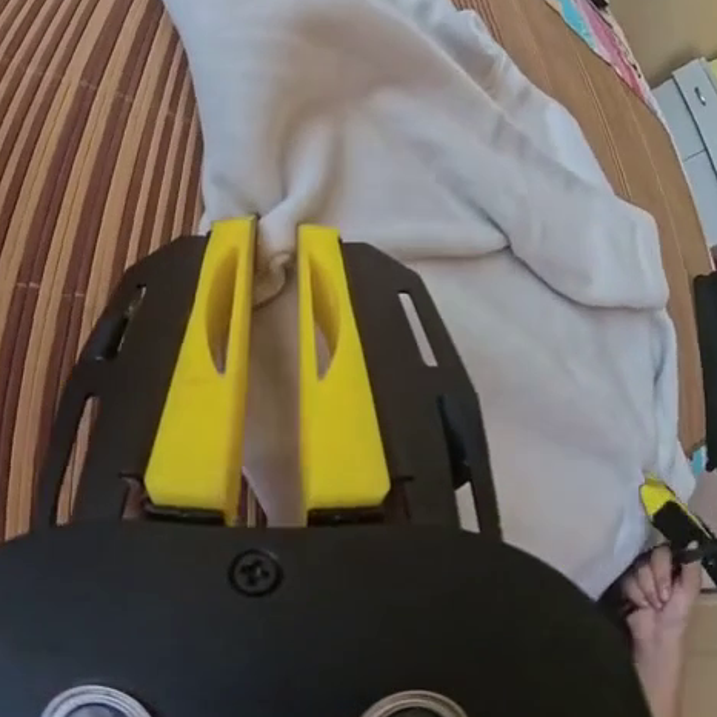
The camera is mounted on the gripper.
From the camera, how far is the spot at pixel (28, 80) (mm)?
131 mm

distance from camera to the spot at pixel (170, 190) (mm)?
174 mm

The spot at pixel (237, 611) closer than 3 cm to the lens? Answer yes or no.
no

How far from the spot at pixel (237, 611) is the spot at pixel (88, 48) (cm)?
23.7 cm

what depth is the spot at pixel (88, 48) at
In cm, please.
14.8 cm

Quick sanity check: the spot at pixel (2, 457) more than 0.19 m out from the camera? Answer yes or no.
no

